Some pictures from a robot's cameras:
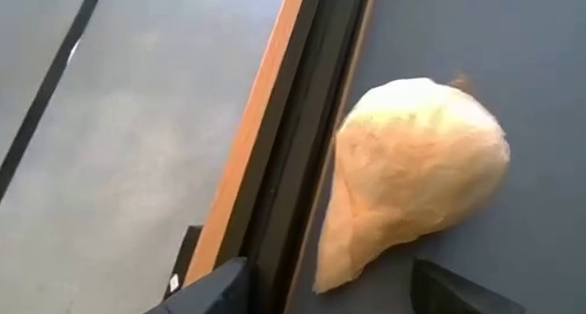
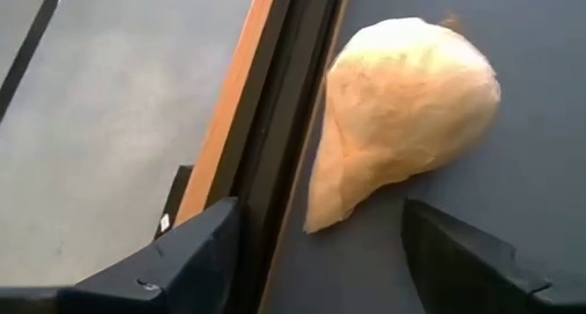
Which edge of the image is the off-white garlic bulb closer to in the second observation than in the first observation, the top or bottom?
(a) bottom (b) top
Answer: b
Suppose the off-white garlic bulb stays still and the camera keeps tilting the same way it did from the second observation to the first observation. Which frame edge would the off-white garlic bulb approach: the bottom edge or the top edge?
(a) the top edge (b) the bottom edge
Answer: b
